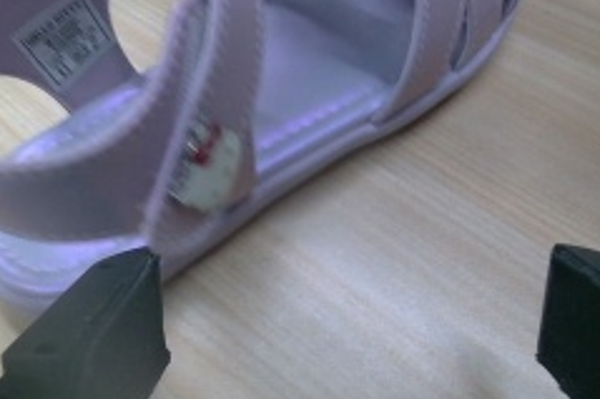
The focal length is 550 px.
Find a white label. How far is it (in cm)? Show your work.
Position in the image: (66, 38)
Opposite edges: (34, 63), (99, 15)
Size in pixels = sqrt((99 - 34)**2 + (63 - 15)**2) = 81 px
Physical size ~ 1.9 cm
Distance = focal length * physical size / size in pixels = 550 * 1.9 / 81 = 12.9 cm
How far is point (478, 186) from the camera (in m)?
0.14
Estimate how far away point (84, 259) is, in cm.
11.5
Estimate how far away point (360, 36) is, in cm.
15.5
